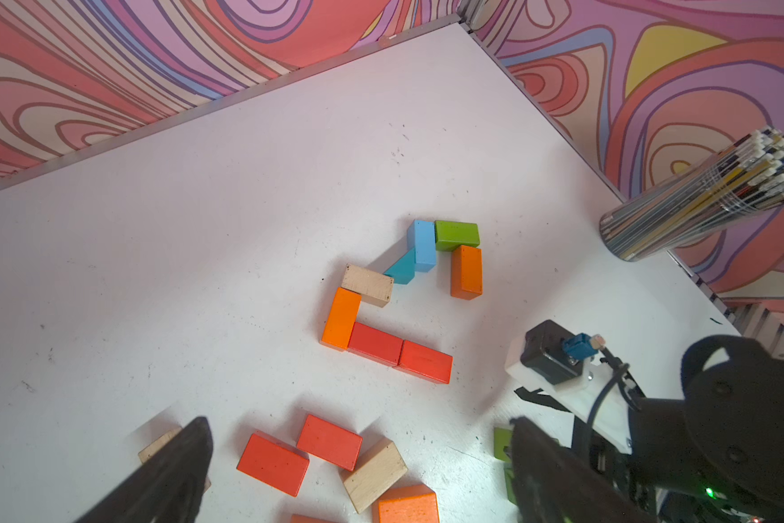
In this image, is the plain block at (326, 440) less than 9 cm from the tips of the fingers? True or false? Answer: False.
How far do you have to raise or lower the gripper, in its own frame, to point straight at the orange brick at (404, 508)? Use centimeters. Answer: It's 23.0 cm down in the gripper's frame.
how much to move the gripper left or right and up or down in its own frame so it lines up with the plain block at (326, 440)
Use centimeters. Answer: Move 2.9 cm left and 18.5 cm down.
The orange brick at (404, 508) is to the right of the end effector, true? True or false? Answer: True.
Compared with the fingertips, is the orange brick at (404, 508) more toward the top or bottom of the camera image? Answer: The orange brick at (404, 508) is closer to the bottom edge than the fingertips.
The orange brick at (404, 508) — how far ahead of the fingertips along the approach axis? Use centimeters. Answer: Still 9.1 cm.
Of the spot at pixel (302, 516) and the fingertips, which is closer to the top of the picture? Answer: The fingertips are nearer the top of the picture than the spot at pixel (302, 516).
